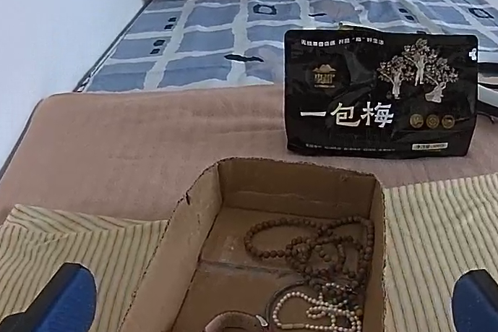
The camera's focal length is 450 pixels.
1. Turning the image 90 degrees clockwise, in which half would the black snack bag at pixel x=362, y=92 land, top or bottom?
[A] bottom
[B] top
[A]
2. After flipping this image so top swaps with bottom, is the black snack bag at pixel x=362, y=92 on the right or left?
[A] right
[B] left
[A]
